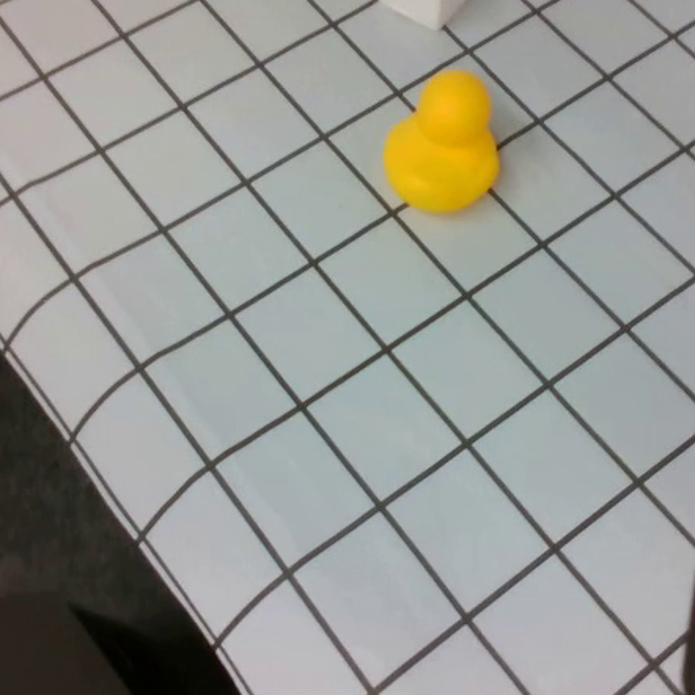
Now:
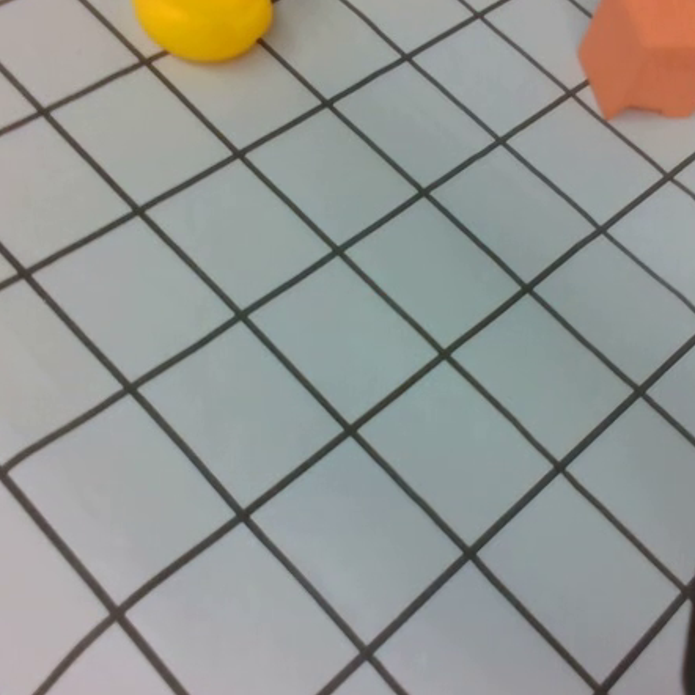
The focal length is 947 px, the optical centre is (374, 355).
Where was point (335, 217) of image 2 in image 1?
[546, 353]
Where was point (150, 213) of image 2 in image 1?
[395, 351]
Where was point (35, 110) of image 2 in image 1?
[307, 262]
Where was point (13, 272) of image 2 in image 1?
[293, 405]
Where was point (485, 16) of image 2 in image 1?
[690, 149]
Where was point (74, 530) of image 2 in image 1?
[341, 622]
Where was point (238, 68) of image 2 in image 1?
[467, 215]
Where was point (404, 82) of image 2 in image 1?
[612, 220]
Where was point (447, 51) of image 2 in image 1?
[653, 187]
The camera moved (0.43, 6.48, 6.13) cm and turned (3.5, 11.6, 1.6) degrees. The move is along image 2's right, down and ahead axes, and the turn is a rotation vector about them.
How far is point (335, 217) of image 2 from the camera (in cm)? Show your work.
Match in image 1: (546, 353)
Lens distortion: small
Corrected for the turn = (546, 353) rotated by (-3.5, -11.6, -1.6) degrees = (353, 409)
Shift in y = 409 − 217 = 192 px
Pixels from centre = 409 − 355 = 54 px
Depth = (focal length × move down − pixels from centre × move ahead) / shift = (947 × 6.48 − 54 × 6.13) / 192 = (6136.56 − 331.02) / 192 = 5805.54 / 192 = 30.2 cm
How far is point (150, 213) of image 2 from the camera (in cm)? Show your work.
Match in image 1: (395, 351)
Lens distortion: small
Corrected for the turn = (395, 351) rotated by (-3.5, -11.6, -1.6) degrees = (202, 412)
Shift in y = 412 − 213 = 199 px
Pixels from centre = 412 − 355 = 57 px
Depth = (focal length × move down − pixels from centre × move ahead) / shift = (947 × 6.48 − 57 × 6.13) / 199 = (6136.56 − 349.41) / 199 = 5787.15 / 199 = 29.1 cm
